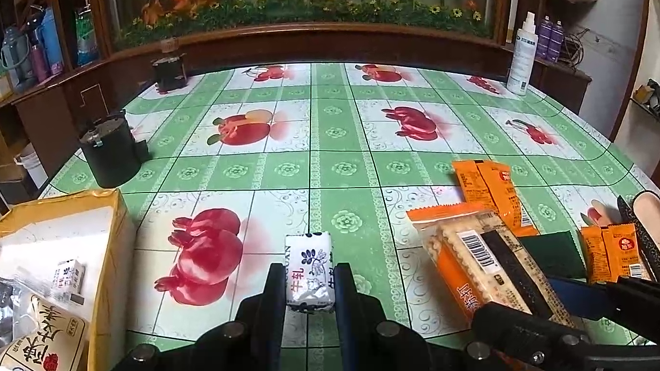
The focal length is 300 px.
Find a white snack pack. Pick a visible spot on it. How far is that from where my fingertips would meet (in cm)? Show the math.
Where the fingertips would meet: at (309, 271), depth ≈ 13.1 cm
White snack pack: at (308, 254), depth ≈ 12.2 cm
Ahead = object depth - fingertip depth = 12.2 - 13.1 = -0.9 cm
Right of the fingertips ≈ 0.0 cm
Down from the fingertips ≈ -1.0 cm
Distance = √(ahead² + right² + down²) = √((-0.9)² + 0.0² + (-1.0)²) = 1.3 cm
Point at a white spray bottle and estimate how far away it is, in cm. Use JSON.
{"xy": [525, 47], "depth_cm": 40.4}
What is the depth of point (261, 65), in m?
0.52
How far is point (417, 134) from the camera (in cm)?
32.6
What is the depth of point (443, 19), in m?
1.05
